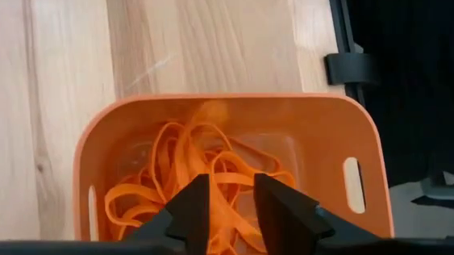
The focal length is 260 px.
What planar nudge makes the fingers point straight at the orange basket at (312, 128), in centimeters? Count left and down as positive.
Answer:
-5.9, -0.6
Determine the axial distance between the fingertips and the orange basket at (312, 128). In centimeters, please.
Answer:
6.6
